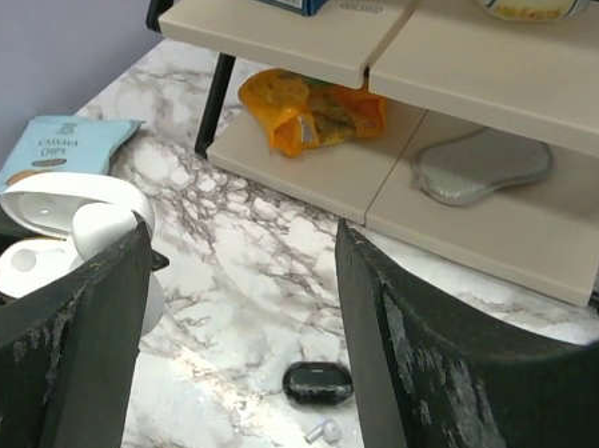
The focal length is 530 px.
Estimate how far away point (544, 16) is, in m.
0.44
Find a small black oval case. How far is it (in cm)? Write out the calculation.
Position in the image: (310, 383)
Edges: (318, 363), (318, 404)
Span in pixels = 404 - 363 = 41 px
Physical span ≈ 3.6 cm
Distance from the camera = focal length × physical span / span in pixels = 530 × 3.6 / 41 = 46.5 cm
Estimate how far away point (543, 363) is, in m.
0.04
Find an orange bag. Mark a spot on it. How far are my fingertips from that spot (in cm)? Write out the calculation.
Where the fingertips would meet: pixel (240, 241), depth ≈ 14.9 cm
Orange bag: pixel (304, 112), depth ≈ 61.6 cm
Forward = object depth - fingertip depth = 61.6 - 14.9 = 46.7 cm
Right of the fingertips ≈ 5.6 cm
Down from the fingertips ≈ -8.9 cm
Distance = √(forward² + right² + down²) = √(46.7² + 5.6² + (-8.9)²) = 47.9 cm
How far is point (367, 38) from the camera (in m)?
0.47
